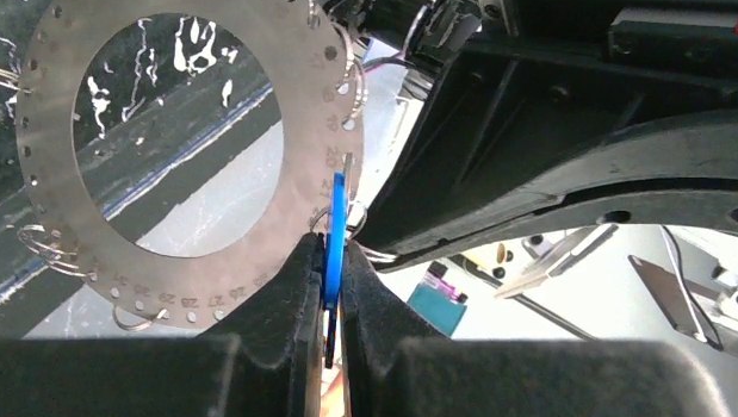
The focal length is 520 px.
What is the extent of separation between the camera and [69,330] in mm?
384

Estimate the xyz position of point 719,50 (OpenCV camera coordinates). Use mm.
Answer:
(87, -39, 130)

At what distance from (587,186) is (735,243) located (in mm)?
787

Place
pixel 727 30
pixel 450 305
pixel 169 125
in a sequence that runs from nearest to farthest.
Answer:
pixel 727 30
pixel 169 125
pixel 450 305

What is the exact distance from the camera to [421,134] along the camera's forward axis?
17.7 cm

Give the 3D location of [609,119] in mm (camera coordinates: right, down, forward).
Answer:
(70, -26, 154)

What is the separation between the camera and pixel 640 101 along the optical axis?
0.473 feet

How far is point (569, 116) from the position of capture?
16.1 centimetres

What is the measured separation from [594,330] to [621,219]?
3265 mm

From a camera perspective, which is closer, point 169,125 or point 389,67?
point 169,125

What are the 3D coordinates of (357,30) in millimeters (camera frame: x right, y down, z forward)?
(-13, -192, 545)

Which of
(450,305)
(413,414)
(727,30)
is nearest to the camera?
(413,414)

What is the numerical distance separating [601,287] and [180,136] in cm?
319.8

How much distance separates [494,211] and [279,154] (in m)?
0.437

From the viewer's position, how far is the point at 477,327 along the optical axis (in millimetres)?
3058

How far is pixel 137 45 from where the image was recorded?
11.18 inches

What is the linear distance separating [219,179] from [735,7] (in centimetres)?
41.1

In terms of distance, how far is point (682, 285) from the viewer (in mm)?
741

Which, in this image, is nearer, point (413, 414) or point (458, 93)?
point (413, 414)

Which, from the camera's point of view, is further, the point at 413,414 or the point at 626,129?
the point at 626,129

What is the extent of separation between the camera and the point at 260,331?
79 millimetres

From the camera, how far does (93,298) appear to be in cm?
38.9
